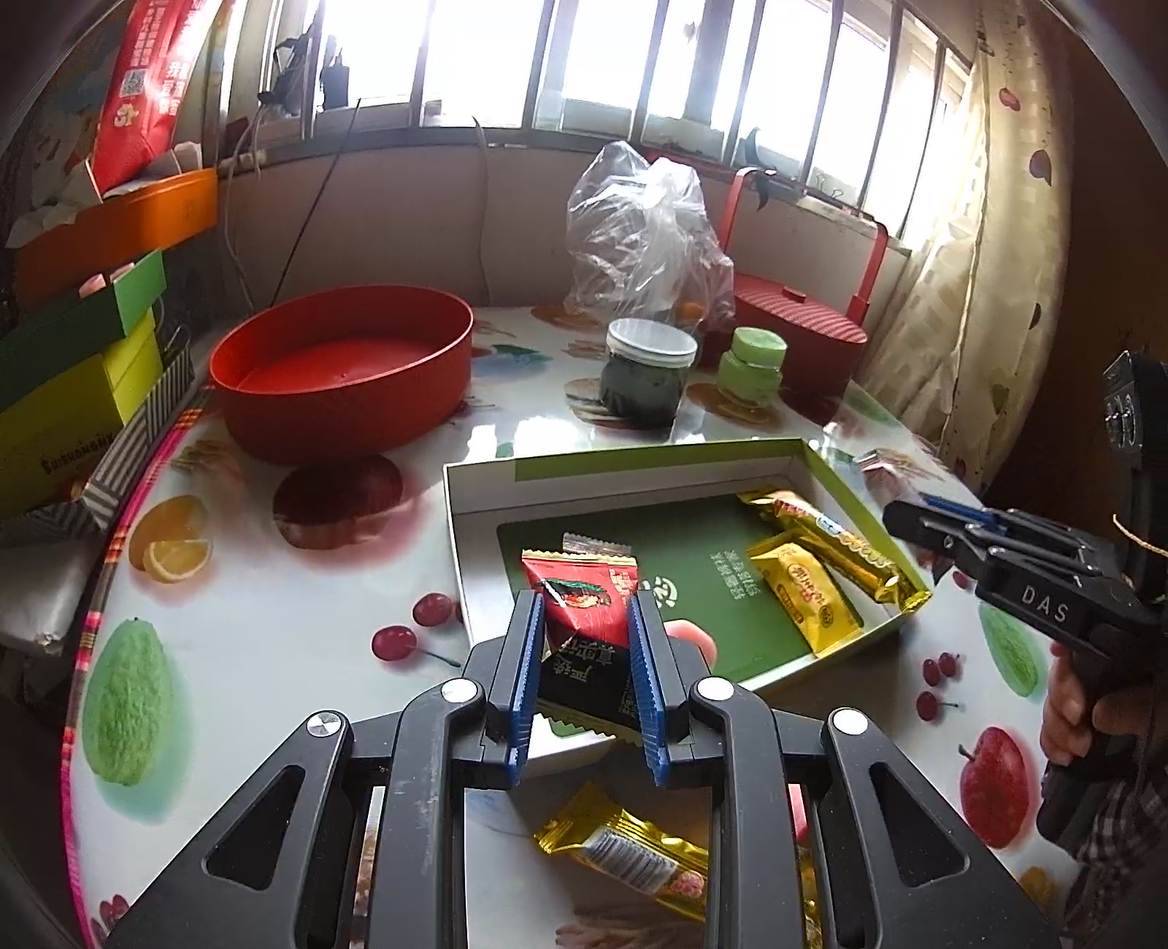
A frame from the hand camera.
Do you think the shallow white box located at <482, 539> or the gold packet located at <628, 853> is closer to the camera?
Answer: gold packet
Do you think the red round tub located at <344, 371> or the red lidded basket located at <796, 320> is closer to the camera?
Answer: red round tub
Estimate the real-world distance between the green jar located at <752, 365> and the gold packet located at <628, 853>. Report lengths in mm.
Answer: 375
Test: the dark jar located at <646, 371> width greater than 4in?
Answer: no
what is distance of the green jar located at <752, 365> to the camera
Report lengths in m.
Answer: 0.371
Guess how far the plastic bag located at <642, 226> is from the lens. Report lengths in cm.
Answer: 36.6
